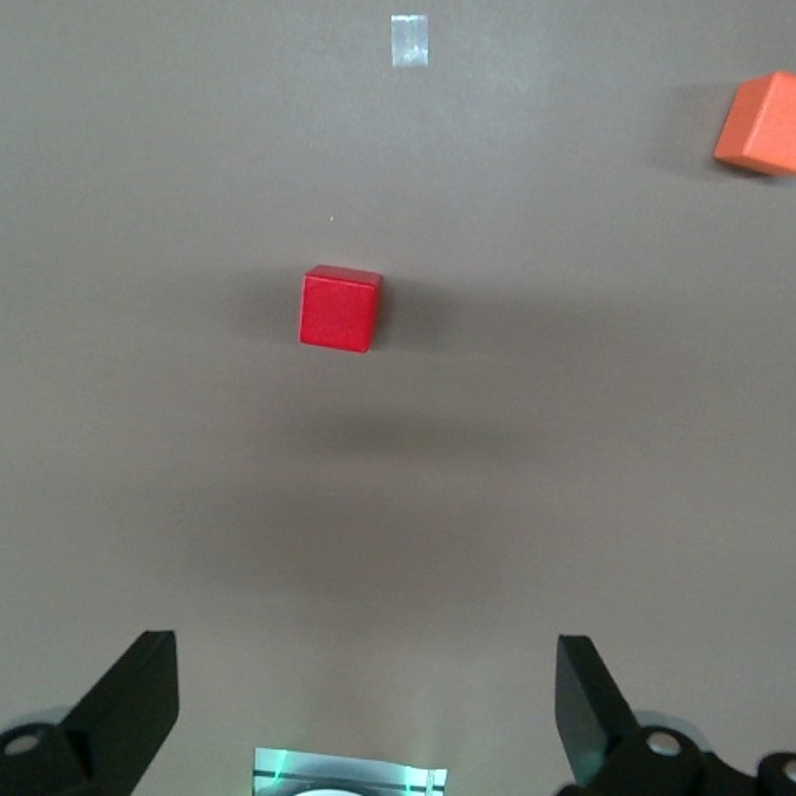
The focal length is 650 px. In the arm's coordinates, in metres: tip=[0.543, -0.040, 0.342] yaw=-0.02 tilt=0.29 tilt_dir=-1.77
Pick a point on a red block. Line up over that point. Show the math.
Red block: pixel (340, 297)
Where the gripper would land: (418, 321)
Gap right in the image ≈ -0.050 m
Gap up in the image ≈ 0.029 m
Image right, in the arm's axes = (cos(yaw), sin(yaw)) = (cos(-0.02), sin(-0.02)) = (1.000, -0.020)
Image up, in the arm's axes = (-sin(yaw), cos(yaw)) = (0.020, 1.000)
Move = gap right * image right + gap up * image up = -0.050 * (1.000, -0.020) + 0.029 * (0.020, 1.000) = (-0.049, 0.030) m
New position = tip + move = (0.543, -0.040) + (-0.049, 0.030) = (0.494, -0.010) m
Distance to move = sqrt((-0.049)^2 + 0.030^2) = 0.057 m
Lined up before moving (within 0.02 m)? 0.057 >= 0.02, so no
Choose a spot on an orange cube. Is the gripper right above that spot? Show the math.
Orange cube: pixel (781, 123)
Where the gripper would land: (418, 321)
Gap right in the image ≈ 0.228 m
Gap up in the image ≈ 0.133 m
Image right, in the arm's axes = (cos(yaw), sin(yaw)) = (cos(-0.02), sin(-0.02)) = (1.000, -0.020)
Image up, in the arm's axes = (-sin(yaw), cos(yaw)) = (0.020, 1.000)
Move = gap right * image right + gap up * image up = 0.228 * (1.000, -0.020) + 0.133 * (0.020, 1.000) = (0.231, 0.128) m
New position = tip + move = (0.543, -0.040) + (0.231, 0.128) = (0.774, 0.088) m
Distance to move = sqrt(0.231^2 + 0.128^2) = 0.264 m
Lined up (within 0.02 m)? 0.264 >= 0.02, so no
